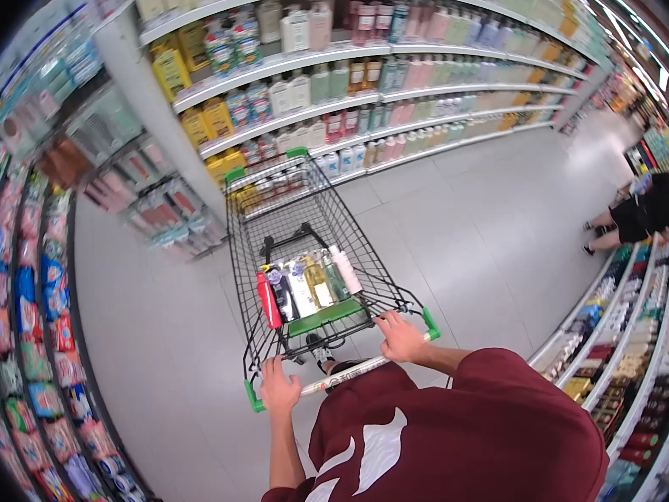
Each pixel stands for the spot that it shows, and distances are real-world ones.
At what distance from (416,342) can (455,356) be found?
0.495 feet

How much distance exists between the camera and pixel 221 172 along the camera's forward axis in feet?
3.79

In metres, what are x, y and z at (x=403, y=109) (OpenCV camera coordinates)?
(0.406, -0.849, 1.349)

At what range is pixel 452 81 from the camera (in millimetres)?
1175

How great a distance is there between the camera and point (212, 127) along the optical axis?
90.3 cm

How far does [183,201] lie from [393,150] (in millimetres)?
1321

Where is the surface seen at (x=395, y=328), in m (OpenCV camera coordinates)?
(0.149, 0.192, 0.609)

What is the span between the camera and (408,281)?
179.3 centimetres

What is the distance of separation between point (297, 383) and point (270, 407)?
9.5 centimetres

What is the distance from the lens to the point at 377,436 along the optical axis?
0.27 meters

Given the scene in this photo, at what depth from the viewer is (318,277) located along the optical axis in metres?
1.01

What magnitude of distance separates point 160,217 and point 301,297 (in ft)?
2.59

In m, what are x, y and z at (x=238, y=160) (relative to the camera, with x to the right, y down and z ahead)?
(-0.480, -0.452, 1.186)

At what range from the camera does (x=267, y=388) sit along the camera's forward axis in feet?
1.77

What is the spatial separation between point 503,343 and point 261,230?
76.33 inches

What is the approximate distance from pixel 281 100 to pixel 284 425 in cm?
112.3

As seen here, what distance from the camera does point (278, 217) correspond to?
1215 millimetres

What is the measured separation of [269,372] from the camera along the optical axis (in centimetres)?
57.0
